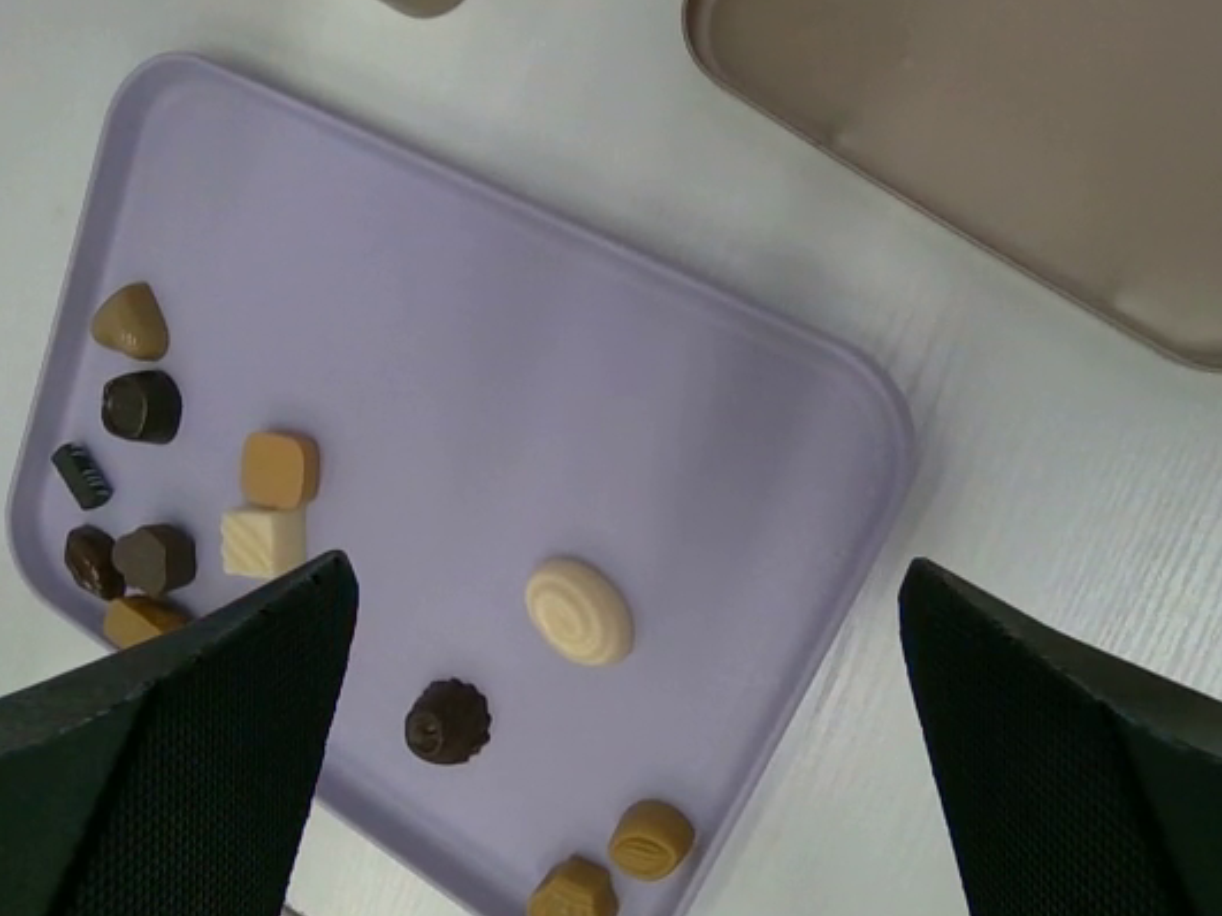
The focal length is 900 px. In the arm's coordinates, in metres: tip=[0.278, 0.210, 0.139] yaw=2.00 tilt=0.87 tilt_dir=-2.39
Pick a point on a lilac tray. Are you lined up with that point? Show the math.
Lilac tray: at (516, 390)
Spot straight below the gripper: (778, 507)
Error right in the image ≈ -0.085 m
Error up in the image ≈ 0.035 m
Image right, in the arm's axes = (cos(yaw), sin(yaw)) = (cos(2.00), sin(2.00)) = (-0.416, 0.909)
Image up, in the arm's axes = (-sin(yaw), cos(yaw)) = (-0.909, -0.416)
Move = error right * image right + error up * image up = -0.085 * (-0.416, 0.909) + 0.035 * (-0.909, -0.416) = (0.004, -0.092) m
Goal = tip + move = (0.278, 0.210) + (0.004, -0.092) = (0.282, 0.118) m
Length of the move = sqrt(0.004^2 + (-0.092)^2) = 0.092 m
Lined up (within 0.02 m)? 0.092 >= 0.02, so no
